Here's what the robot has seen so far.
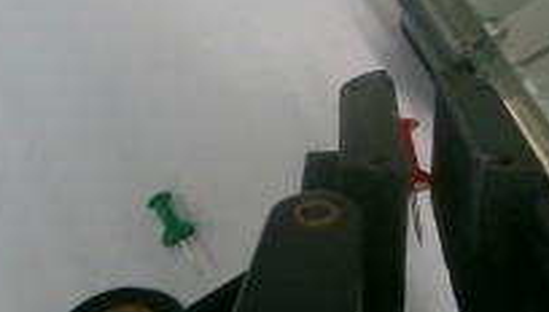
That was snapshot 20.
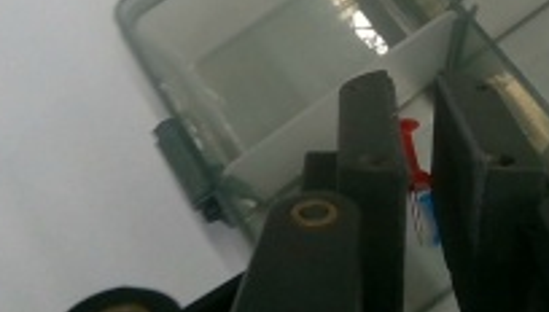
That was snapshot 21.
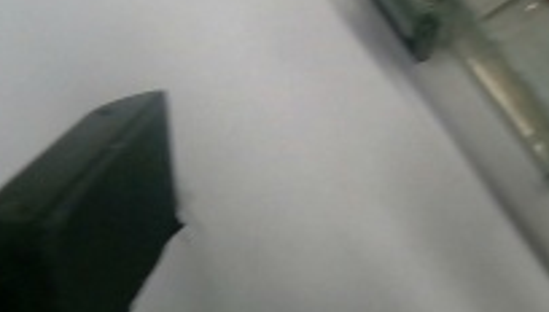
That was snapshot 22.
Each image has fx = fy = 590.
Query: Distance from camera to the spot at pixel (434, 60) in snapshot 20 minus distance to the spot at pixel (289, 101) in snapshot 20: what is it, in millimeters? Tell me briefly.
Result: Just about -32mm.
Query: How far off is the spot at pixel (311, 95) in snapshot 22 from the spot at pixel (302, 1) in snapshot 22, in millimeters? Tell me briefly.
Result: ~29mm
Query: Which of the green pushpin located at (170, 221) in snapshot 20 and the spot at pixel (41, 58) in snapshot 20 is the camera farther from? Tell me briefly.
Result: It's the spot at pixel (41, 58) in snapshot 20.
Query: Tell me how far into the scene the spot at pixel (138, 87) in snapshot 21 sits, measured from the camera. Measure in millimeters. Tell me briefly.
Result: Approximately 178mm.
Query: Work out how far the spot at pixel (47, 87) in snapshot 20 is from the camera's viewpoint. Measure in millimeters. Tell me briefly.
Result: That's 181mm.
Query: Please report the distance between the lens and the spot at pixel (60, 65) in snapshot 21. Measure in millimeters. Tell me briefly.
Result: 185mm or so.
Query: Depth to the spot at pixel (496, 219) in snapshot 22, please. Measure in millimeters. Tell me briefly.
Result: That's 149mm.
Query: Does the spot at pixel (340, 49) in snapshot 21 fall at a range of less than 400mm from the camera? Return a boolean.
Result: True
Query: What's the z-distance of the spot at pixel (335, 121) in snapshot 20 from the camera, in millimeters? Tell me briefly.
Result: Depth: 160mm.
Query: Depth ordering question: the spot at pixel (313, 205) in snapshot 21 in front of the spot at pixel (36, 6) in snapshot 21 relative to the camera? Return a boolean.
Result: True
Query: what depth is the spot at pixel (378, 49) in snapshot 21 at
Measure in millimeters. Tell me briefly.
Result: I'd say 164mm.
